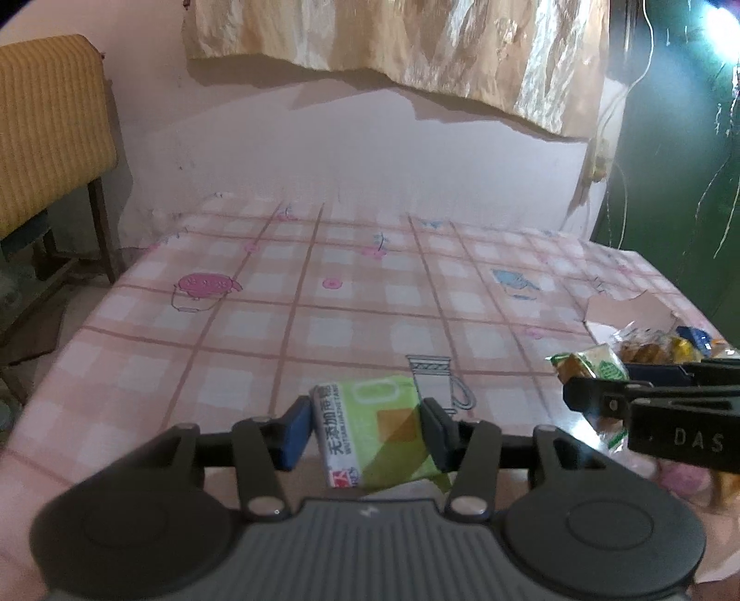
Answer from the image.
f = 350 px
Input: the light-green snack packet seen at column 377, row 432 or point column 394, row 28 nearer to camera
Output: the light-green snack packet seen at column 377, row 432
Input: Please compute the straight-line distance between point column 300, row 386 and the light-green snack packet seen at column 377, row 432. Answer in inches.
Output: 4.1in
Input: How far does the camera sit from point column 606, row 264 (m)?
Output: 0.490m
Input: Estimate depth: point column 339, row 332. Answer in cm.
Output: 27.0cm
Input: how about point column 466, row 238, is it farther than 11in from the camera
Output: yep
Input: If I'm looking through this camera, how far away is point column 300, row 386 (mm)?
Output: 221mm
